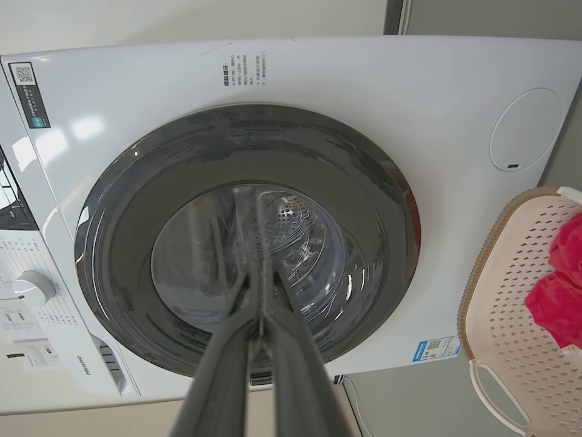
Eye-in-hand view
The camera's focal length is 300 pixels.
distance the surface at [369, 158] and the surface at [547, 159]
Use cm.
approx. 31.4 cm
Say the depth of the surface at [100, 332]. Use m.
approx. 0.487 m
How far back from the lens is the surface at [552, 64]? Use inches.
approx. 16.9 in
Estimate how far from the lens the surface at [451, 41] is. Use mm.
approx. 388 mm
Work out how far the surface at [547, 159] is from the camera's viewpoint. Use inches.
approx. 19.3 in
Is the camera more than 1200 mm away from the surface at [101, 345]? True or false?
false
